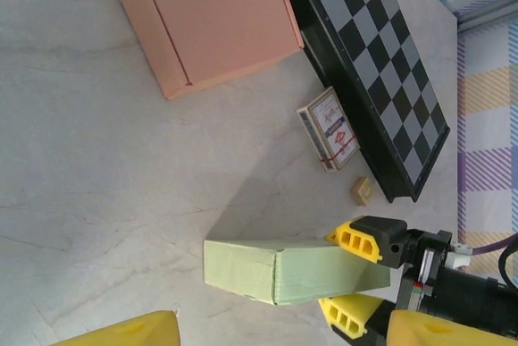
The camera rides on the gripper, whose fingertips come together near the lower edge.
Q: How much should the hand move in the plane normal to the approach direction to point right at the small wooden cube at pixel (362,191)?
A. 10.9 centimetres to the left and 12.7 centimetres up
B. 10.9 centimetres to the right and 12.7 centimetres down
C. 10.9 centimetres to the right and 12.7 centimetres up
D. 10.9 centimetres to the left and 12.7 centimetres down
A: B
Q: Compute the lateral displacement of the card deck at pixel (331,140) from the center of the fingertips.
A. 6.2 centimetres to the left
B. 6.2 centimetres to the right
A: B
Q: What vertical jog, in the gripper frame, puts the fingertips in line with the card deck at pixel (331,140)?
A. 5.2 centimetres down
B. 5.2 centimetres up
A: A
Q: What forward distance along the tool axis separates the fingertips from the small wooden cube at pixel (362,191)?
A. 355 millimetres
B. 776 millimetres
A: A
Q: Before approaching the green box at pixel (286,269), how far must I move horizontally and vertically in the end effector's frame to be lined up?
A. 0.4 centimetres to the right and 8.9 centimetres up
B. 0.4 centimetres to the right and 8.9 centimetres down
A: B
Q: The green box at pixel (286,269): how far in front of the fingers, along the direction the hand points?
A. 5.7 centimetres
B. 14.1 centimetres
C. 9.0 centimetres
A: B
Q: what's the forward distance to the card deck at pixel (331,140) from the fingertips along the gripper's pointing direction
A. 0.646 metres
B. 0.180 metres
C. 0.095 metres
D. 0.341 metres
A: D
